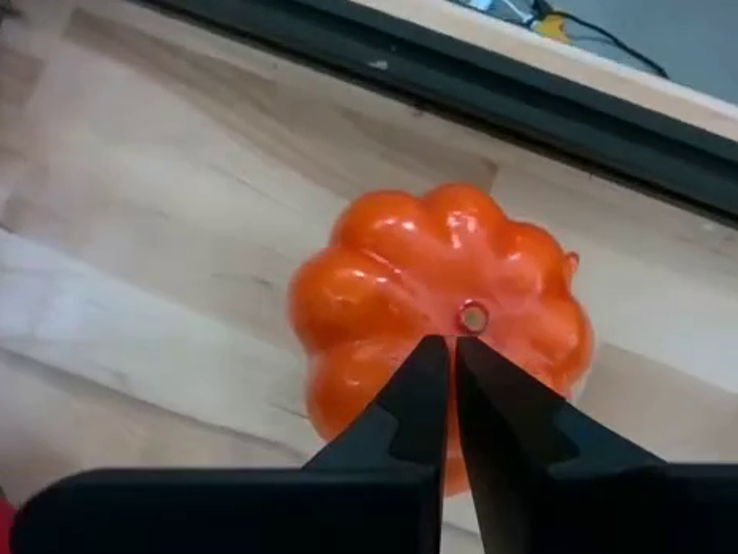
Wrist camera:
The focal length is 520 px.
Q: The surface at (2,119) from the surface at (310,37), distance in cm?
A: 12.2
Q: What distance is the surface at (202,316) from the camera at in cm?
A: 18.6
Q: What's the distance to the surface at (615,324) from the camera position in cm?
A: 17.0
Q: Judging from the image, how far is the surface at (291,84) from the surface at (242,365) in cm?
A: 10.3
